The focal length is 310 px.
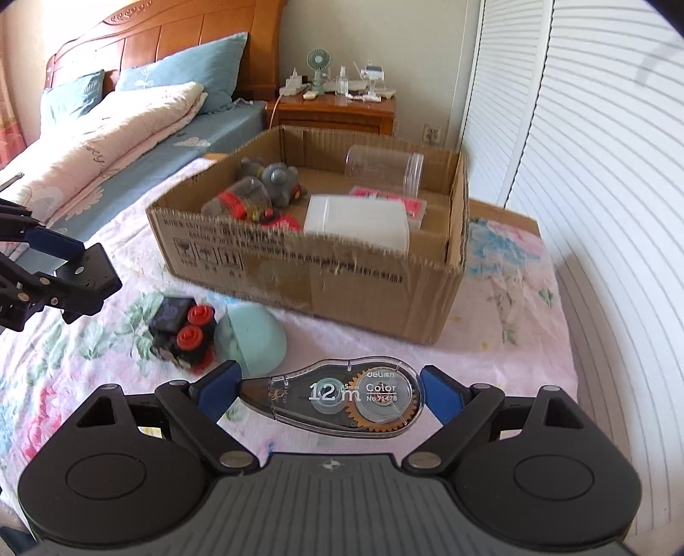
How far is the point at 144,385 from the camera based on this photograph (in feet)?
0.67

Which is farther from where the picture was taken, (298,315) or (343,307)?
(298,315)

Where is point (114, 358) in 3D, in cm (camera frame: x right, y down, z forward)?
(-18.0, 5.4, 21.7)

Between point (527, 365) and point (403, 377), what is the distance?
0.16 m

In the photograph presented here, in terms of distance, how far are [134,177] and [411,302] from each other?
2.525ft

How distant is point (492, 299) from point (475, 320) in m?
0.04

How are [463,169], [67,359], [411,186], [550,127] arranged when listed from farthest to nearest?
[550,127], [411,186], [463,169], [67,359]

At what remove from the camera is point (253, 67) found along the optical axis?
1063 millimetres

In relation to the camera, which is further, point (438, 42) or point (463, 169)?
point (438, 42)

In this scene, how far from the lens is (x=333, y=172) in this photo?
0.41 metres

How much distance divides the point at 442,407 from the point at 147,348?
224mm

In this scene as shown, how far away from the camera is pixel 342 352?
0.23 meters

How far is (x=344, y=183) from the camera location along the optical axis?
0.39 m

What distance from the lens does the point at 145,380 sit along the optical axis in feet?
0.68

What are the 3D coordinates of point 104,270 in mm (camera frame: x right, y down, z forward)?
(-156, -16, 179)

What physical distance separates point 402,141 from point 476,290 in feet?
0.67

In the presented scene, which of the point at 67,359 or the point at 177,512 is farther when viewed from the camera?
the point at 67,359

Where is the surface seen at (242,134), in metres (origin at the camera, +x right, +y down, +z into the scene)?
(-0.300, -0.536, 0.956)

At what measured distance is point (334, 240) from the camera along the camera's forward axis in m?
0.19

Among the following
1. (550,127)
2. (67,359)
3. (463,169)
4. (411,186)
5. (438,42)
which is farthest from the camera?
(438,42)

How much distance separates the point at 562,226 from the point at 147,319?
0.60 m

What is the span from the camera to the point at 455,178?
0.37 metres

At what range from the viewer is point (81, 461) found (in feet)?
0.14
